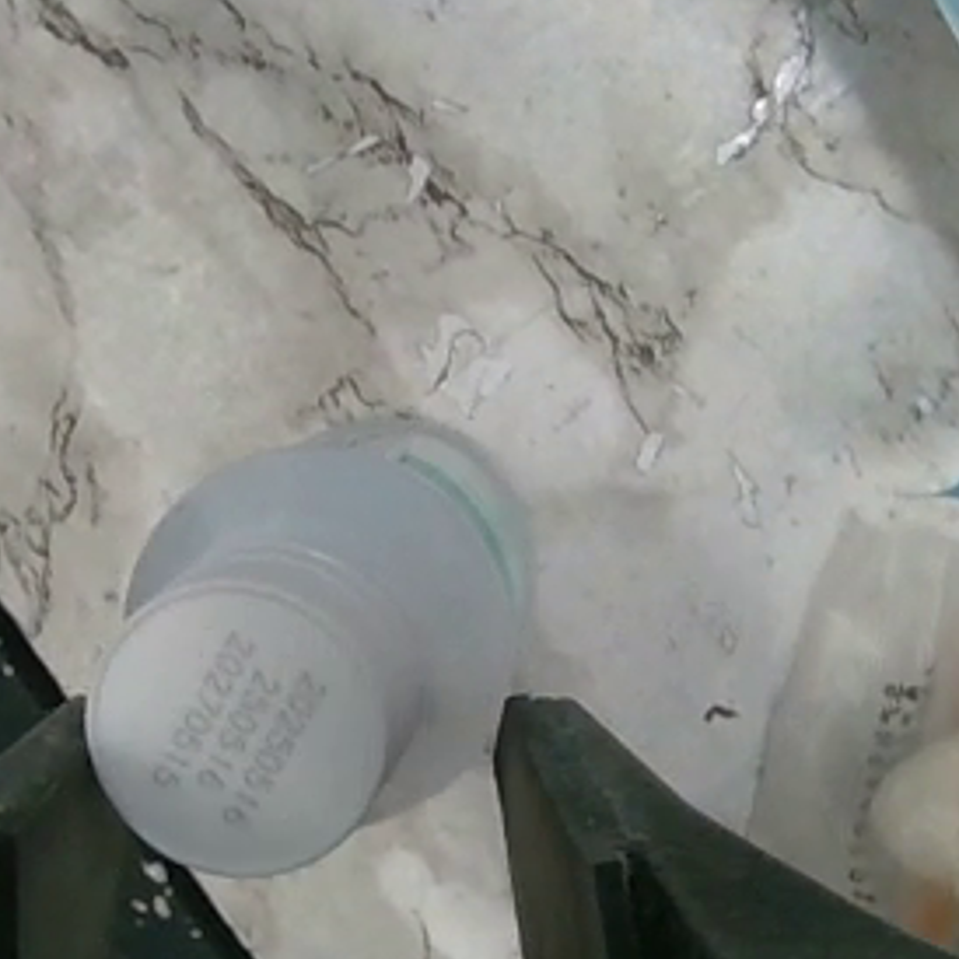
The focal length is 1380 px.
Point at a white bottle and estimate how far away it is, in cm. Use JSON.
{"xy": [313, 666], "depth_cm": 12.4}
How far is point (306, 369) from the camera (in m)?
0.22
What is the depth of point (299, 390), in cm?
22.0
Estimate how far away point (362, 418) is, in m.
0.22
